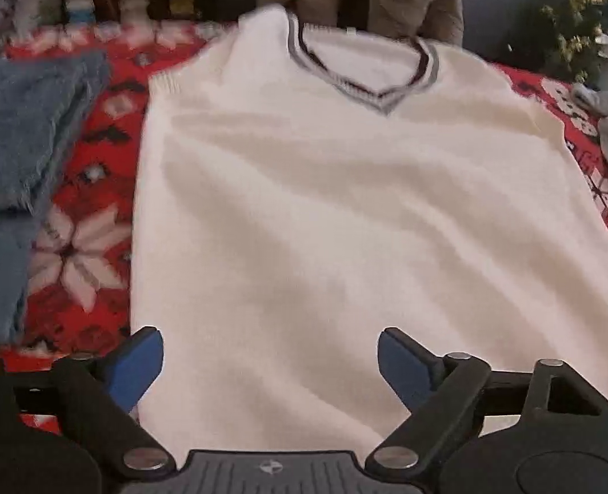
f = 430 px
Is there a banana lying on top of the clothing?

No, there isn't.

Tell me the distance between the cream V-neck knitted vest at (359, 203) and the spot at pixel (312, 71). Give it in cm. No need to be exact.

roughly 18 cm

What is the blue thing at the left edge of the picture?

Folded denim fabric

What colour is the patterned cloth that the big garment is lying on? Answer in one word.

Red

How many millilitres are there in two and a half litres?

There are 2,500 millilitres in two and a half litres.

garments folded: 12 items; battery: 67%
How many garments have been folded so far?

12 items

